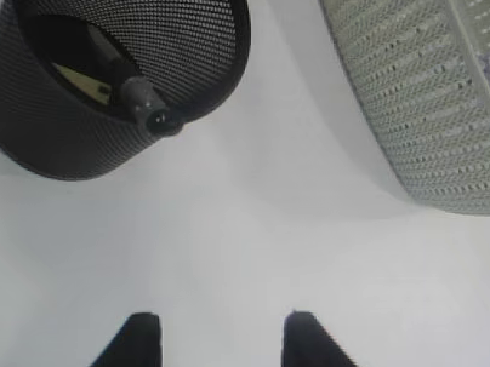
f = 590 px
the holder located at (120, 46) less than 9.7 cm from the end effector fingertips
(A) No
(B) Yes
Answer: (A)
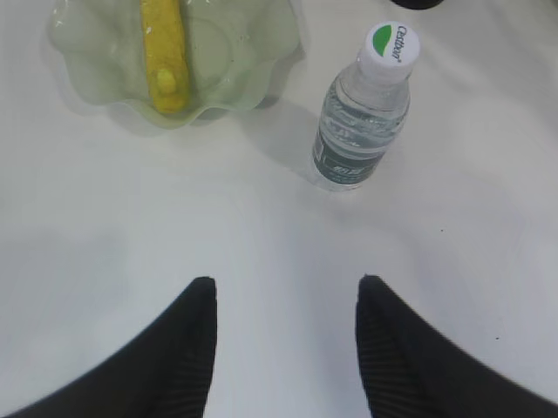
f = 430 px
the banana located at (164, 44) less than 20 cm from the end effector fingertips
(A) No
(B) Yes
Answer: (A)
